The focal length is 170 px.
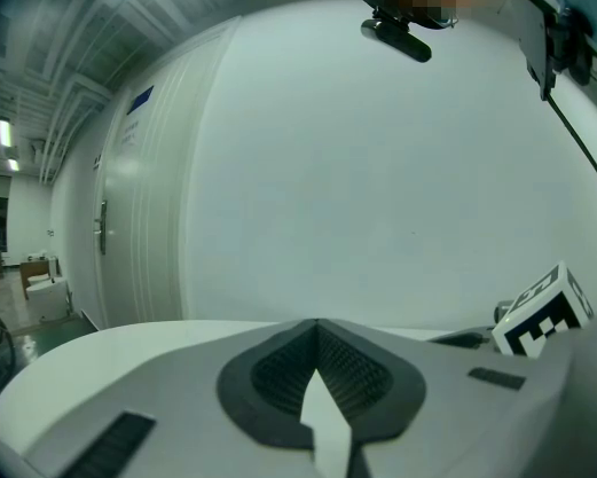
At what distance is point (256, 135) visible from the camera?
439 millimetres

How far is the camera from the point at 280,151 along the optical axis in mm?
424

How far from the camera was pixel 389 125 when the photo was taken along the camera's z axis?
0.354 meters

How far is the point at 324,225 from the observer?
405 millimetres

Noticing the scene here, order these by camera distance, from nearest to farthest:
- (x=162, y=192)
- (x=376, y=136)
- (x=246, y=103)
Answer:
1. (x=376, y=136)
2. (x=246, y=103)
3. (x=162, y=192)

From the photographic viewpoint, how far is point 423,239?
348 millimetres

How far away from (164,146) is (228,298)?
0.601 meters

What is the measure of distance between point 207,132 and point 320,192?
0.421m

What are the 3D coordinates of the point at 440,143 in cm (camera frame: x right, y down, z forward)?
(35.6, -24.5, 32.2)

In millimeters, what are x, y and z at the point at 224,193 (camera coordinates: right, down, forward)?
(-213, -129, 468)

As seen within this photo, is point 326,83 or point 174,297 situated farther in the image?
point 174,297

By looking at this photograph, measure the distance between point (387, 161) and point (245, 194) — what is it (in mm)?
372

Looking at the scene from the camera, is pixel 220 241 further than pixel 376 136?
Yes

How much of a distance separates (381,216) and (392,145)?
0.601 ft

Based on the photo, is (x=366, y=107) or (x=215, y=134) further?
(x=215, y=134)

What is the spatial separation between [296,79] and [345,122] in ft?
0.718

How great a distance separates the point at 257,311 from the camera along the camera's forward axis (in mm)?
458

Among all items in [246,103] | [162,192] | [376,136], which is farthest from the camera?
[162,192]

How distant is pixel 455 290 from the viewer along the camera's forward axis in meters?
0.327

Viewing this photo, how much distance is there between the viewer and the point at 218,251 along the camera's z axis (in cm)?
48.0

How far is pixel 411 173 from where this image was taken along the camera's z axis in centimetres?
34.8

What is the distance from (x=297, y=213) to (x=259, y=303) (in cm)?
26.2

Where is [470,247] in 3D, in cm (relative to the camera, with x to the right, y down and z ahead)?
(42.9, 2.2, 31.6)
